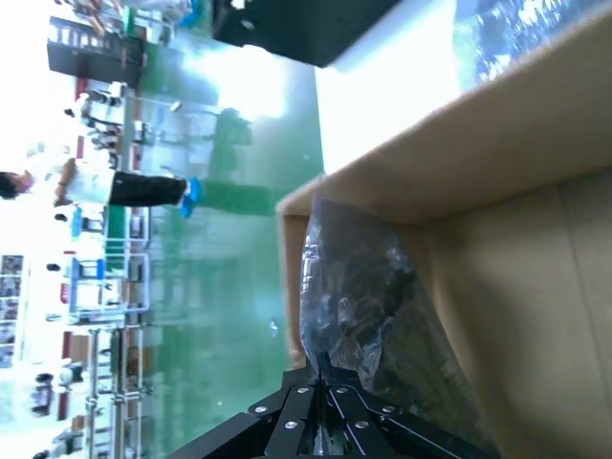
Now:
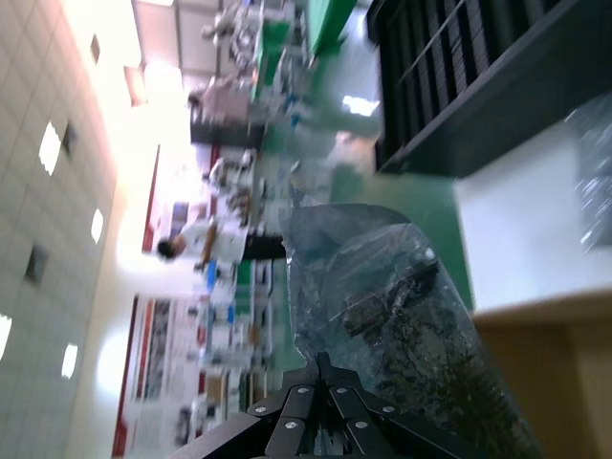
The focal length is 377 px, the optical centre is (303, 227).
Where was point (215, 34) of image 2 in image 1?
out of view
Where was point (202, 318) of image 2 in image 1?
[65, 276]
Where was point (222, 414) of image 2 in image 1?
[90, 378]
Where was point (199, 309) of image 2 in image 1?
[61, 265]
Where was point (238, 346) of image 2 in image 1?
[110, 304]
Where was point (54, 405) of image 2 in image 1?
out of view
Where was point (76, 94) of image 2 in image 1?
out of view
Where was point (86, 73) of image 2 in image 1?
out of view
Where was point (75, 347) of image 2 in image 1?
out of view
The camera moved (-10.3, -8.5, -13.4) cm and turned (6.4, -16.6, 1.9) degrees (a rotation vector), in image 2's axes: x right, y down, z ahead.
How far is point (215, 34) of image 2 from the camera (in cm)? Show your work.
Same point in image 1: out of view, so can't triangulate
Depth: about 582.2 cm
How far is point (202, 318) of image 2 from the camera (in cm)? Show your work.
Same point in image 1: (65, 276)
Lens distortion: small
Without the rotation = (65, 276) rotated by (-6.4, 16.6, -1.9) degrees = (196, 317)
Shift in x = 196 - 202 = -6 px, too small to triangulate
Depth: about 674.8 cm
